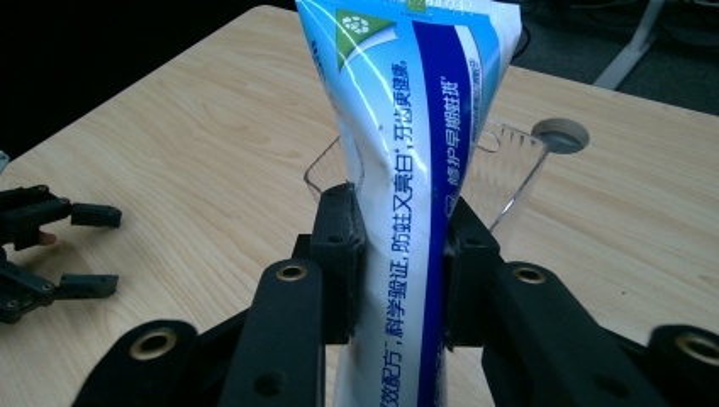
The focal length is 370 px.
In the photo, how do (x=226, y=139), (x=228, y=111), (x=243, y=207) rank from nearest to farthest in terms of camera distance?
(x=243, y=207)
(x=226, y=139)
(x=228, y=111)

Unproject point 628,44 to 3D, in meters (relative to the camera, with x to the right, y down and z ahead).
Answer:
(0.975, -0.573, 1.323)

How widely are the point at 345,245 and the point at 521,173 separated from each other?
0.17 metres

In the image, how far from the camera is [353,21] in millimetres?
83

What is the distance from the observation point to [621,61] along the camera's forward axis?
4.192 ft

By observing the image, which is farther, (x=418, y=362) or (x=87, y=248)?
(x=87, y=248)

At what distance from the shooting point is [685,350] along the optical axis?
5.7cm

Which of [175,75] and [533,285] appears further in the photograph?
[175,75]

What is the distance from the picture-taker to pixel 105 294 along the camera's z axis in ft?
1.01

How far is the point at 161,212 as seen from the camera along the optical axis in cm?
37.3

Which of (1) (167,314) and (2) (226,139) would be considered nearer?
(1) (167,314)

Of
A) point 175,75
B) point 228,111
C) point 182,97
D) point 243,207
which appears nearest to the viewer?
point 243,207

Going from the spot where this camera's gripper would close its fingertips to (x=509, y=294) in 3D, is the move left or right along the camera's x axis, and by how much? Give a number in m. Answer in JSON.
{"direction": "right", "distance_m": 0.019}

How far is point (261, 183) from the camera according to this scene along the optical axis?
372mm

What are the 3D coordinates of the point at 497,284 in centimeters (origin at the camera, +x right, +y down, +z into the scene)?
(2.8, 1.6, 7.3)

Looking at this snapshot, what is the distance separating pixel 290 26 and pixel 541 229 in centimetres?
48.1

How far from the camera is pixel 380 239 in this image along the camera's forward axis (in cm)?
8.0

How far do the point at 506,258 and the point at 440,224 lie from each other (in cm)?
22.5

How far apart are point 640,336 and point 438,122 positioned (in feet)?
0.81

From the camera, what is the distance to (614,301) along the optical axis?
0.25 meters

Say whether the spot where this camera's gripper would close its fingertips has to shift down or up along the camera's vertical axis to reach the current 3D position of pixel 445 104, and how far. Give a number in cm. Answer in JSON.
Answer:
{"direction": "up", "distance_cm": 2.8}

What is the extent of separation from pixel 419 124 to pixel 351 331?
0.157 feet

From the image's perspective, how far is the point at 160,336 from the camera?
0.199 ft

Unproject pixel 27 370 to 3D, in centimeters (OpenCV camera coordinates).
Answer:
(-26.4, 13.4, 29.3)

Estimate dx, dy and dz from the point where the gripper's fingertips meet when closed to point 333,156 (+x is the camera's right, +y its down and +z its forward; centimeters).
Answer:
(-2.5, -3.6, 11.9)

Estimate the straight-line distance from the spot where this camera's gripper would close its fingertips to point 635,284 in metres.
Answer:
0.23

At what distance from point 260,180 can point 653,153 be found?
360 mm
